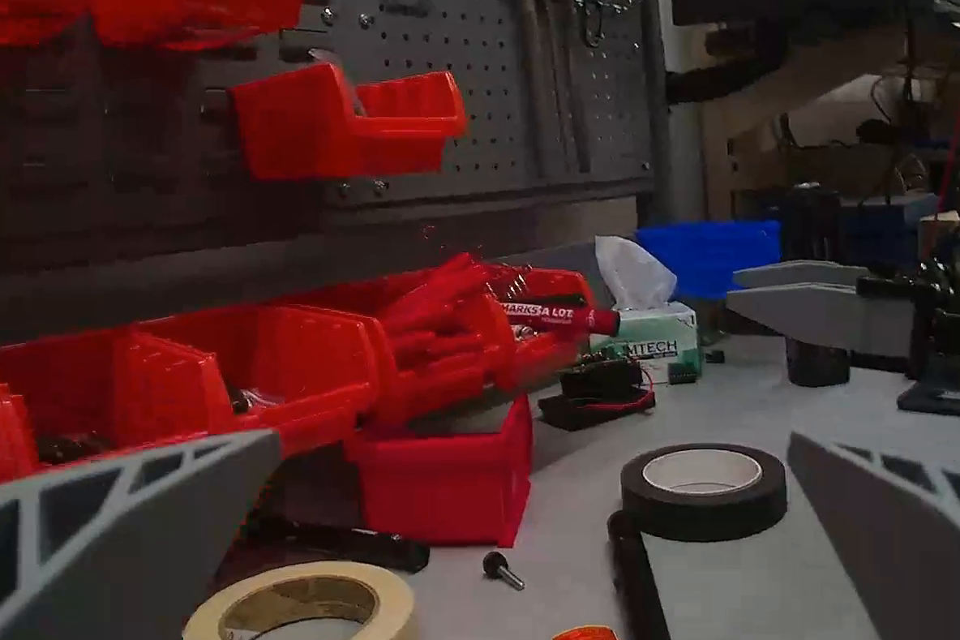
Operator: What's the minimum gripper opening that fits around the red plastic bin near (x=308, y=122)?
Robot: About 6.5 cm
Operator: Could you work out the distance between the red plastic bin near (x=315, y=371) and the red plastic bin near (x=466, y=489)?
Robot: About 12.7 cm
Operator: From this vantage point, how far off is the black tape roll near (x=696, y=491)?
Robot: About 51.8 cm
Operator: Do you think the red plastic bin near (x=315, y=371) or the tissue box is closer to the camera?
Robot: The red plastic bin
